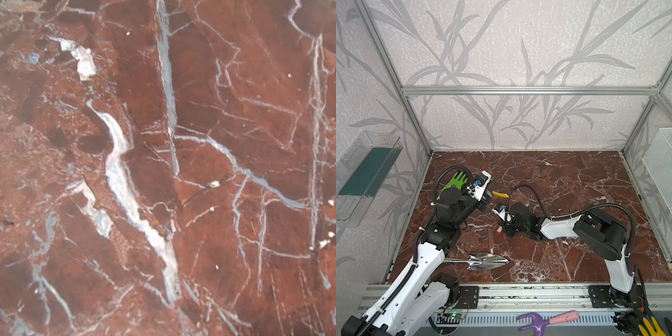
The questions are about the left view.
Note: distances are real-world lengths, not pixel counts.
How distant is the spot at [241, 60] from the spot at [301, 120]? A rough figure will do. About 6 centimetres
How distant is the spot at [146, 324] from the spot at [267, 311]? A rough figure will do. About 5 centimetres
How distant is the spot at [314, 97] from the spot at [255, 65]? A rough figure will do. About 4 centimetres
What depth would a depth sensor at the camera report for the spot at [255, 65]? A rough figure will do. About 18 centimetres
